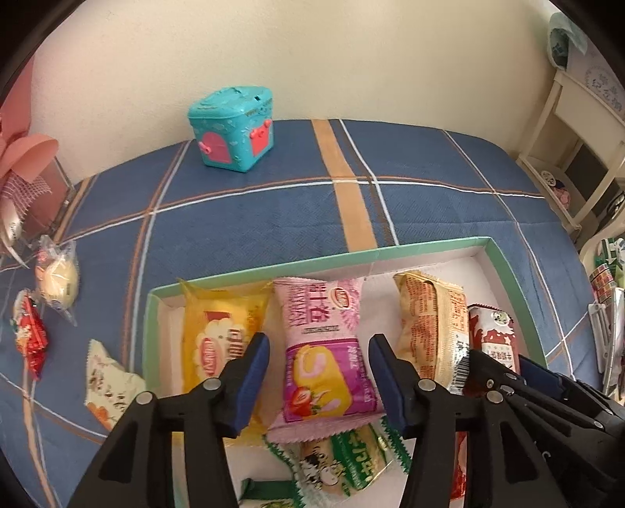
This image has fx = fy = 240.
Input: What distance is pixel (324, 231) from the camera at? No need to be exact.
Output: Looking through the camera, pixel (324, 231) is about 205 millimeters away.
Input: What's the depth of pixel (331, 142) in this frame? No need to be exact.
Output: The camera's distance to pixel (331, 142) comes out to 282 millimeters.
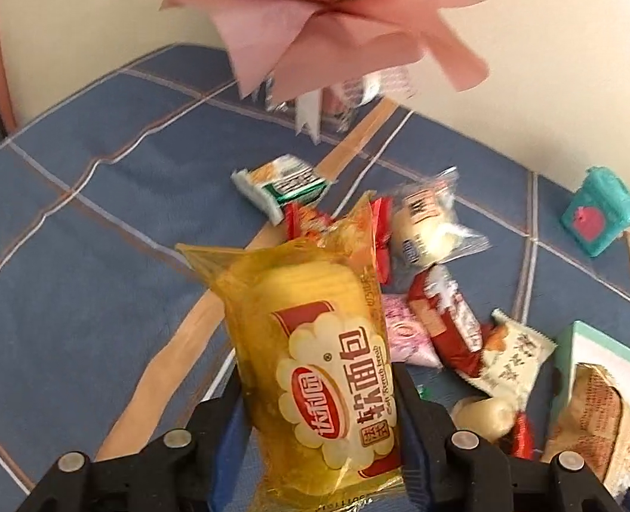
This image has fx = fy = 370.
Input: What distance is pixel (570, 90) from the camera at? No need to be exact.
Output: Looking through the camera, pixel (570, 90) is about 362 millimeters away.
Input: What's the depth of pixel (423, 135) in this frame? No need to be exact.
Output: The camera's distance to pixel (423, 135) comes out to 453 millimeters.
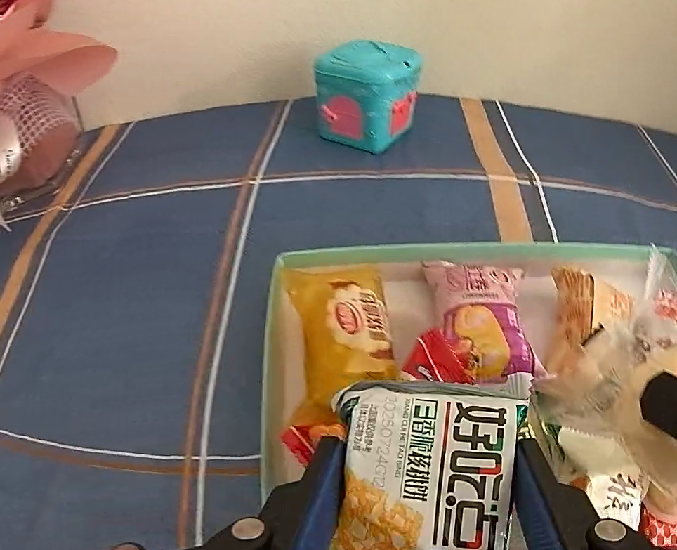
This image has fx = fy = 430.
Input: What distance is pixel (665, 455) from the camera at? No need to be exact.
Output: Looking through the camera, pixel (665, 455) is about 109 millimeters away.
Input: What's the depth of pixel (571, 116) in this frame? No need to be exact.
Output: The camera's distance to pixel (571, 116) comes out to 446 millimeters.
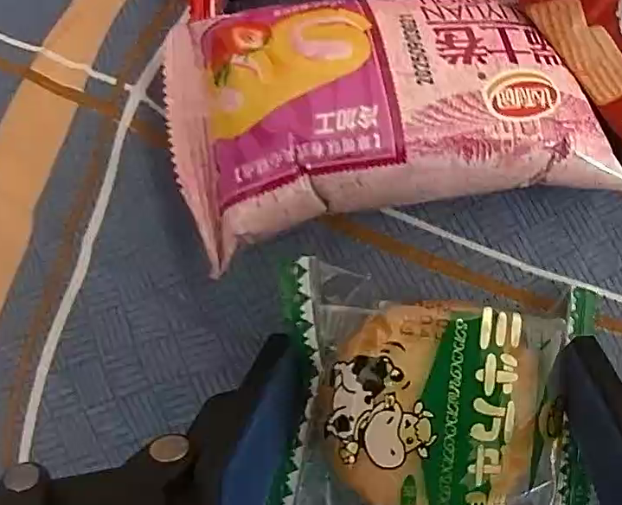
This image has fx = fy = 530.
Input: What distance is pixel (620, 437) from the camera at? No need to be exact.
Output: Looking through the camera, pixel (620, 437) is about 76 millimeters away.
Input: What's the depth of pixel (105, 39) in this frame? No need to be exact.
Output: The camera's distance to pixel (105, 39) comes out to 143 millimeters.
